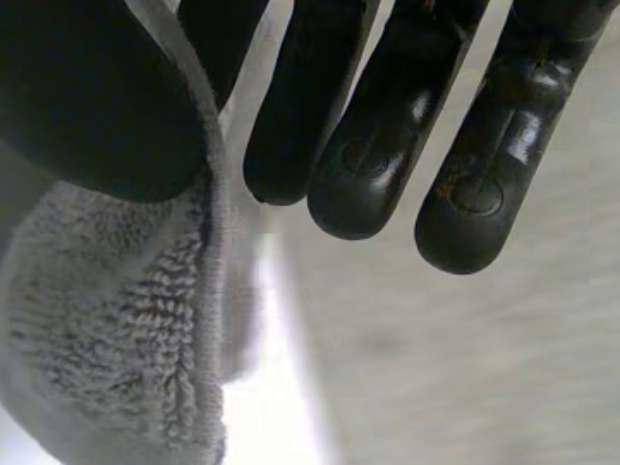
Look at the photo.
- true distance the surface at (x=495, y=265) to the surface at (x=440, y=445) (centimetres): 15.9
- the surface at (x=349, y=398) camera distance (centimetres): 60.6
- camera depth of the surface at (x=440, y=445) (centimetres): 57.6
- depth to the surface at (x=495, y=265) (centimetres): 58.7
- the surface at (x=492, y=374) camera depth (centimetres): 57.3
